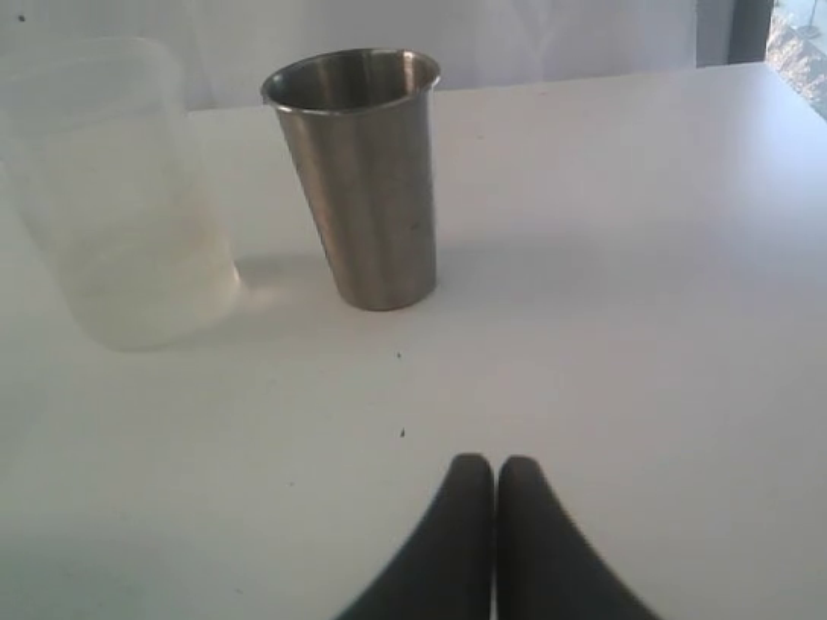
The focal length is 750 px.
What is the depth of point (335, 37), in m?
0.712
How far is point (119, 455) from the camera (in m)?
0.353
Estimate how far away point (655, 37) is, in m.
0.737
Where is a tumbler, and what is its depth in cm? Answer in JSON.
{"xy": [358, 175], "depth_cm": 36.7}
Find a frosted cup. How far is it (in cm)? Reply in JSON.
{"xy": [120, 190], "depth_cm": 37.0}
